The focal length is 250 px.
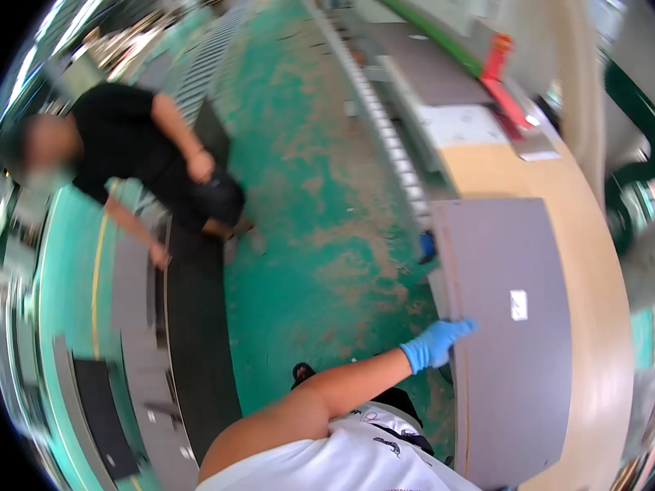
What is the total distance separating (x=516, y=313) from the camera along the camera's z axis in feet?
1.301

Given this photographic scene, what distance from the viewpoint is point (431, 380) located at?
1.149m

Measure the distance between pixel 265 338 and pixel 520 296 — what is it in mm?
1328

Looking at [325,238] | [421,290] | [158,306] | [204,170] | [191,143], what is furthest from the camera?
[325,238]

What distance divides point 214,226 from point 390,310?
1.098m

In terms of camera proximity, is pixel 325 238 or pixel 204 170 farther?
pixel 325 238

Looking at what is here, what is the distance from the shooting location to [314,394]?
33.3 centimetres

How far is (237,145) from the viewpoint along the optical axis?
1.898 m

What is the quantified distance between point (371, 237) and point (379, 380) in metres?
1.191

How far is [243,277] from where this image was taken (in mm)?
1513

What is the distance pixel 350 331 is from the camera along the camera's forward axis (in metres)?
1.380

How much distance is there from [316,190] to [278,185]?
0.919ft

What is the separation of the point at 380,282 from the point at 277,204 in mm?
867

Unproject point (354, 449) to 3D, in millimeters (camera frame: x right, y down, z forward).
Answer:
(21, 210, 193)

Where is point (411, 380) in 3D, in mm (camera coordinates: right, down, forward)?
(429, 720, 1131)

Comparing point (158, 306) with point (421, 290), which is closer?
point (158, 306)

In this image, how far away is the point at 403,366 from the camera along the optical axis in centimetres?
39.0

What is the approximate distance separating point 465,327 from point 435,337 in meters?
0.065

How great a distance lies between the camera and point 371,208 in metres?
1.698

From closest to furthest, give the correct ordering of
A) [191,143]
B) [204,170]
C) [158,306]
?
[191,143] → [204,170] → [158,306]

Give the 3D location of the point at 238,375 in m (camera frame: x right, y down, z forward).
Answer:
(-0.564, 0.798, 1.334)

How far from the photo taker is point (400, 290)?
1.390 meters
